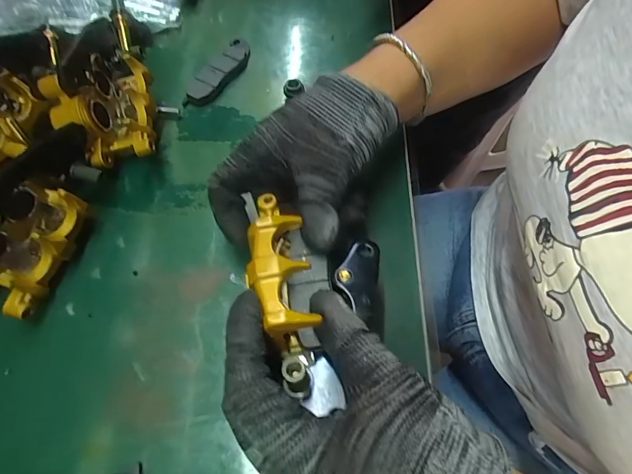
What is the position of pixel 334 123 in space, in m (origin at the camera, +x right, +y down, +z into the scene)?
(0.011, -0.067, 0.229)

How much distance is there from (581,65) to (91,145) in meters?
0.320

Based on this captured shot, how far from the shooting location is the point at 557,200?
0.186 metres

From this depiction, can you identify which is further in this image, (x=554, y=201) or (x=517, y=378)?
(x=517, y=378)

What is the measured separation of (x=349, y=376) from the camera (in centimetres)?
17.1

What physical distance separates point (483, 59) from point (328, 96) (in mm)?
137

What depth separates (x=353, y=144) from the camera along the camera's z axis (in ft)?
0.757

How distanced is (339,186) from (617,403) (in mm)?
165

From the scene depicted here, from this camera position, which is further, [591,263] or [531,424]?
[531,424]

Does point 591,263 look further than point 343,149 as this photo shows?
No

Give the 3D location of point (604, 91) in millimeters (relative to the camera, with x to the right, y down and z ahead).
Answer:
(129, -65, 173)

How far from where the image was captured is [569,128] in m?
0.185

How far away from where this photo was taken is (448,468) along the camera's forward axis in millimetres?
149

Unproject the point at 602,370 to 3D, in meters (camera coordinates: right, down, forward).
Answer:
(0.119, 0.055, 0.160)

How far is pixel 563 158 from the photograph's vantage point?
7.29 inches

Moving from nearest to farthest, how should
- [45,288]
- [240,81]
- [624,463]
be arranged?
[624,463], [45,288], [240,81]

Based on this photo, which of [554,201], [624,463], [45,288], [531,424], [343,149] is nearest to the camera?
[624,463]

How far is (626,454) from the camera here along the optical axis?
0.509 ft

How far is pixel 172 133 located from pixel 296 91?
0.113 m

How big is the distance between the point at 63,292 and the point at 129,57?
187 mm

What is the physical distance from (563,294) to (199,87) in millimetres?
318

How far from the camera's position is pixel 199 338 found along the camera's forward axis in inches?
9.91

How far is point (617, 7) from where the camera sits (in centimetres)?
17.4
